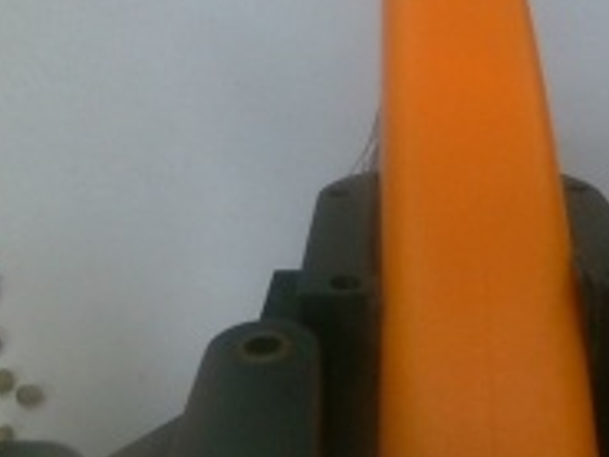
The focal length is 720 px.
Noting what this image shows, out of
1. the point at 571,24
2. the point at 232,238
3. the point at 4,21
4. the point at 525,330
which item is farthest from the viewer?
the point at 4,21

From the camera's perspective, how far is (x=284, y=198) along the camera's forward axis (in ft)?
0.635

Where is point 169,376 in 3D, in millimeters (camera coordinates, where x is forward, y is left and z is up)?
(171, 30, -34)

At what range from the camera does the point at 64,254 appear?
193mm

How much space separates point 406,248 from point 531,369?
19 mm

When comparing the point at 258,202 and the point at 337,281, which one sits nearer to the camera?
the point at 337,281

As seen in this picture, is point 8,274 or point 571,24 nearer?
point 8,274

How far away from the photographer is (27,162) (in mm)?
212

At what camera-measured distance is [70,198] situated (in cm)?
20.3

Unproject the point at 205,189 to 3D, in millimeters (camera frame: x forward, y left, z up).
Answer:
(199, 26, 11)

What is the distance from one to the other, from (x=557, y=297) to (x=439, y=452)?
2.1cm

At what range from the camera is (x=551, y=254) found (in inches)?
3.05

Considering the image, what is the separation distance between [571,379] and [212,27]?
189mm

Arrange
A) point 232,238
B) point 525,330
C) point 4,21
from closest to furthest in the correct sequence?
1. point 525,330
2. point 232,238
3. point 4,21

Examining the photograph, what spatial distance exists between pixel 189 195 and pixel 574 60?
0.393ft

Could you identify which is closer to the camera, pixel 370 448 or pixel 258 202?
pixel 370 448

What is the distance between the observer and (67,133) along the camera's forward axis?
0.711ft

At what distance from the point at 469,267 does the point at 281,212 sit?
11.6 cm

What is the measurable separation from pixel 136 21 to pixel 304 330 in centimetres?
19.0

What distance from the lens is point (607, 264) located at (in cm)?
7.6

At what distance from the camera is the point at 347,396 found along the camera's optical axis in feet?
0.260

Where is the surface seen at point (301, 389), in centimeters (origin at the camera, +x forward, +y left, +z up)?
(6.7, 0.0, -1.5)

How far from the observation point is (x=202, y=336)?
0.175 m
